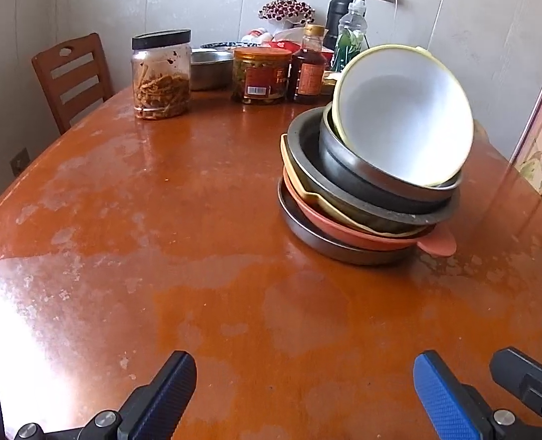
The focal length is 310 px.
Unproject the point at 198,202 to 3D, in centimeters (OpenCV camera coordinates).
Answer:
(-6.8, -1.7, 28.3)

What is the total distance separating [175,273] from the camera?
0.704ft

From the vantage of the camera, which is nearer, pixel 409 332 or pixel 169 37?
pixel 409 332

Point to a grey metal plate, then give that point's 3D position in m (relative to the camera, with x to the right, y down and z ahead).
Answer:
(326, 240), at (0.040, 0.015, 0.220)

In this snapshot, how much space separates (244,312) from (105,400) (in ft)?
0.350

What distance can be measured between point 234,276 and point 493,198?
14.99 inches

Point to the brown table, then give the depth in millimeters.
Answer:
(210, 300), 199 millimeters

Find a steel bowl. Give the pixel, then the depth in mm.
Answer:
[210, 67], 540 mm

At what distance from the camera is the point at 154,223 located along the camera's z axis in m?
0.257

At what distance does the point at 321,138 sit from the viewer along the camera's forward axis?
0.703ft

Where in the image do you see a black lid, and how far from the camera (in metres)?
[162,40], 0.379 metres

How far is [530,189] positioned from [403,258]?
42.5 centimetres

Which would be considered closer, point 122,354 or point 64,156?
point 122,354

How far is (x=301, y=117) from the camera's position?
24.9 centimetres

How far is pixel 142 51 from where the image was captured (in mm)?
384

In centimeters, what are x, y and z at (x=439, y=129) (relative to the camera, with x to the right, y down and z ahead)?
(13.1, -7.8, 21.3)

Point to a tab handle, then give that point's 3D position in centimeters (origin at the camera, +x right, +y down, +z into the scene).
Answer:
[436, 245], at (11.9, 1.6, 19.9)

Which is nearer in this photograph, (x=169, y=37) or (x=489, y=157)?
(x=169, y=37)

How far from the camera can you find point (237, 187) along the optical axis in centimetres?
30.6

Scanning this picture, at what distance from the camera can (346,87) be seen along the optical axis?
20.3 cm

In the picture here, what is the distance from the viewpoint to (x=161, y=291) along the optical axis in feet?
0.660

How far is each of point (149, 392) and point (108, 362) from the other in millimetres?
103
